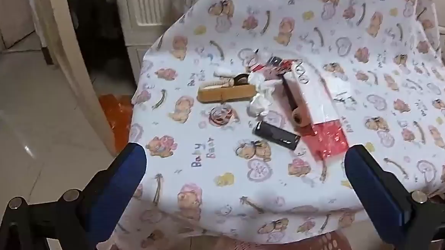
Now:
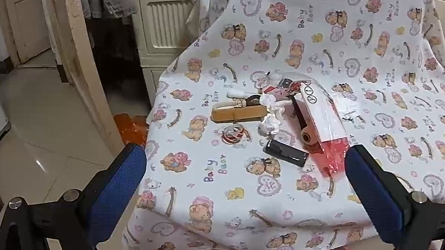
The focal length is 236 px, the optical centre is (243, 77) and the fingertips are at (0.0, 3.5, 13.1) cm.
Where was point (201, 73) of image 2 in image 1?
[187, 51]
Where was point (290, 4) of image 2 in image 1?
out of view
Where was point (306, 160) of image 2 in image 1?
[297, 143]
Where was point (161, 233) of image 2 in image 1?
[149, 221]
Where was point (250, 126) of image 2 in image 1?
[238, 106]
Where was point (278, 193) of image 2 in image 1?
[269, 178]
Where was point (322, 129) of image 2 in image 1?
[314, 112]
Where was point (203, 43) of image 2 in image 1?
[189, 19]
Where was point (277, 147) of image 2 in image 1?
[267, 130]
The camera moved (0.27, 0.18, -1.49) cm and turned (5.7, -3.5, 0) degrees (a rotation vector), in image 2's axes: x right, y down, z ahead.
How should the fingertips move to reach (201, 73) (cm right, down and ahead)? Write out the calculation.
In image 1: (187, 51)
Lens distortion: small
With the camera's turn undone = (187, 51) rotated by (-5.7, 3.5, 0) degrees = (202, 75)
Disparity in y = 75 - 73 = 2 px, too small to triangulate
Depth ≈ 38.8 cm
Right of the camera = (x - centre x) · depth / focal length = (201 - 243) · 38.8 / 236 = -6.9 cm
Down from the camera = (y - centre y) · depth / focal length = (73 - 77) · 38.8 / 236 = -0.7 cm
Offset = (right, down, depth) - fingertips = (-6.9, -0.7, 38.8) - (0.0, 3.5, 13.1) = (-6.9, -4.2, 25.7) cm
Between the fingers? no
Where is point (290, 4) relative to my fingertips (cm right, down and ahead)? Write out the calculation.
In image 1: out of view, so can't triangulate
Depth ≈ 34.4 cm
Right of the camera ≈ 7.2 cm
Down from the camera ≈ -11.1 cm
Offset = (right, down, depth) - fingertips = (7.2, -11.1, 34.4) - (0.0, 3.5, 13.1) = (7.2, -14.6, 21.3) cm
Between the fingers? no
